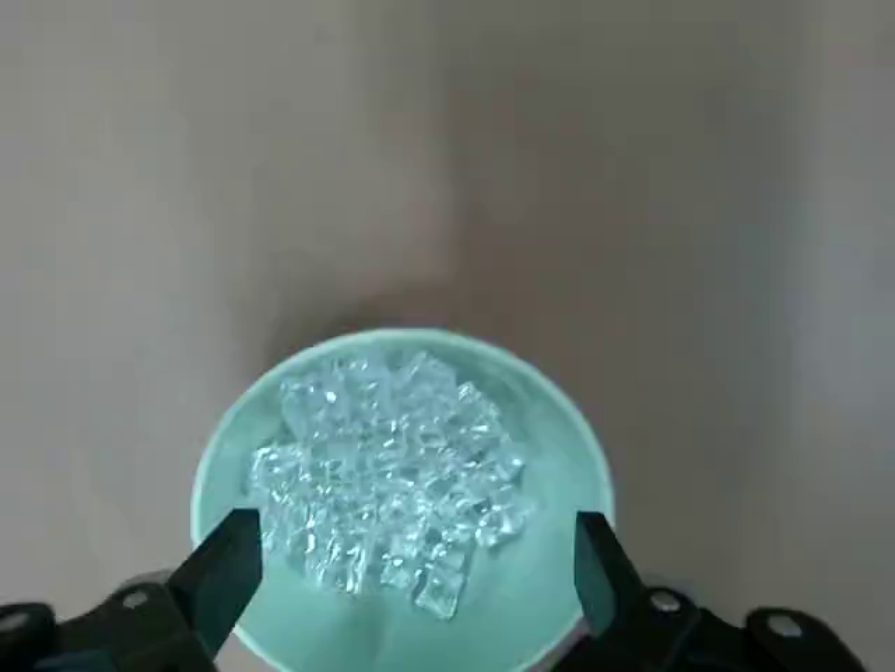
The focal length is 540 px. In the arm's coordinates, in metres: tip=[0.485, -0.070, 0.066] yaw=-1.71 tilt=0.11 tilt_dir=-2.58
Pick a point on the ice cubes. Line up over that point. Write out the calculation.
Ice cubes: at (390, 462)
Where the gripper would land: (421, 450)
Error right in the picture: about -0.012 m
Error up in the picture: about -0.005 m
Picture right, in the arm's axes = (cos(yaw), sin(yaw)) = (cos(-1.71), sin(-1.71)) = (-0.139, -0.990)
Picture up, in the arm's axes = (-sin(yaw), cos(yaw)) = (0.990, -0.139)
Move = error right * picture right + error up * picture up = -0.012 * (-0.139, -0.990) + (-0.005) * (0.990, -0.139) = (-0.003, 0.013) m
New position = tip + move = (0.485, -0.070) + (-0.003, 0.013) = (0.482, -0.057) m
Distance to move = sqrt((-0.003)^2 + 0.013^2) = 0.013 m
Lined up before the move (within 0.02 m)? 0.013 < 0.02, so yes
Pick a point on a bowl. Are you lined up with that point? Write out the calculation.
Bowl: at (558, 615)
Where the gripper would land: (421, 450)
Error right in the picture: about 0.045 m
Error up in the picture: about -0.045 m
Picture right, in the arm's axes = (cos(yaw), sin(yaw)) = (cos(-1.71), sin(-1.71)) = (-0.139, -0.990)
Picture up, in the arm's axes = (-sin(yaw), cos(yaw)) = (0.990, -0.139)
Move = error right * picture right + error up * picture up = 0.045 * (-0.139, -0.990) + (-0.045) * (0.990, -0.139) = (-0.051, -0.038) m
New position = tip + move = (0.485, -0.070) + (-0.051, -0.038) = (0.434, -0.108) m
Distance to move = sqrt((-0.051)^2 + (-0.038)^2) = 0.064 m
Lined up (within 0.02 m)? 0.064 >= 0.02, so no
